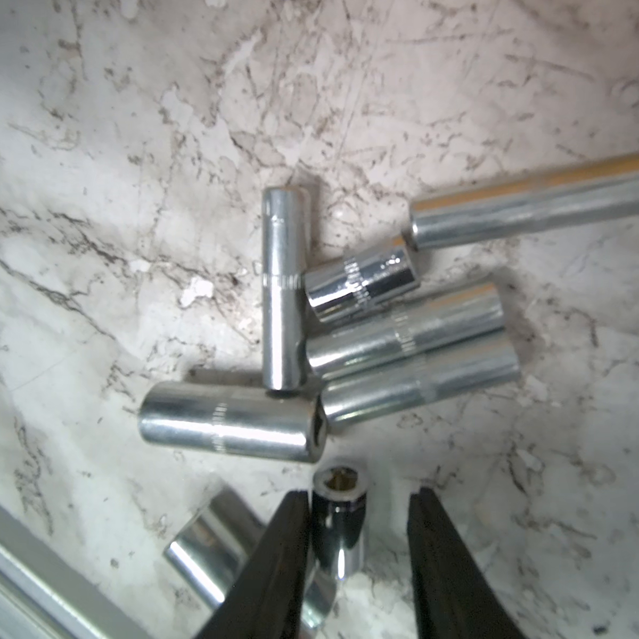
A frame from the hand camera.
left or right the silver socket near (462, 313): right
viewer distance to the silver socket near (462, 313) (cm): 8.2
